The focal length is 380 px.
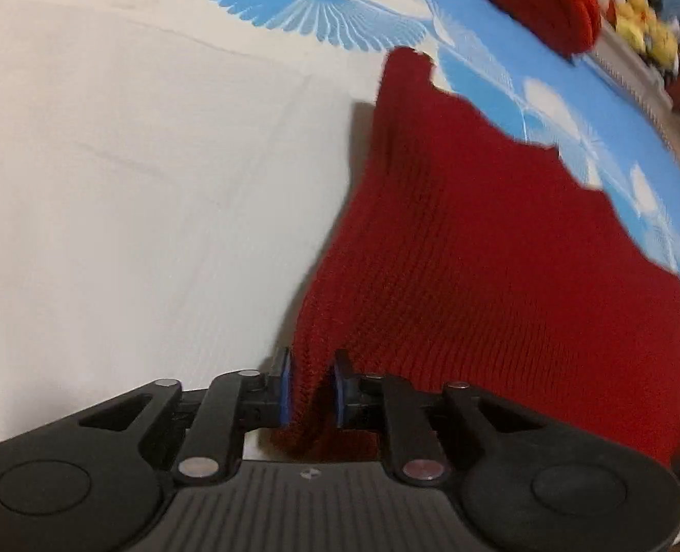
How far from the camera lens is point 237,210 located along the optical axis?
0.645 feet

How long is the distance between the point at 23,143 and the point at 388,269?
0.720 feet

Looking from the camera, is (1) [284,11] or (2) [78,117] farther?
(1) [284,11]

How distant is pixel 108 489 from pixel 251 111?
0.232 metres

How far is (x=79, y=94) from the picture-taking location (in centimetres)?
18.0

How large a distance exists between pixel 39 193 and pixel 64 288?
2.31 inches

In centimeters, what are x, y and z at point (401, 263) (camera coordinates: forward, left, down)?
(18.4, -3.0, -0.6)

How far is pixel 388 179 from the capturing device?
203mm

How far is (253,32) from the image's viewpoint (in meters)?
0.266

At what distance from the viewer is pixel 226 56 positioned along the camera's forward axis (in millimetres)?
242

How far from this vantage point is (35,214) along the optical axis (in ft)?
0.482

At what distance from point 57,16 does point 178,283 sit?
0.269 meters

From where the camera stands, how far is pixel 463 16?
0.495 metres

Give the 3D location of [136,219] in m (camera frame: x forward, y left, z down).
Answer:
(0.171, 0.102, -0.028)

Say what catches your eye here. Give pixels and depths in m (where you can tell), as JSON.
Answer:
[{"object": "bed sheet", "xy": [119, 178], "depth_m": 0.174}, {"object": "yellow plush toys", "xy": [645, 19]}]

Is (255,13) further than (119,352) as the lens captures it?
Yes

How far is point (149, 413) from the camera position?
73 millimetres
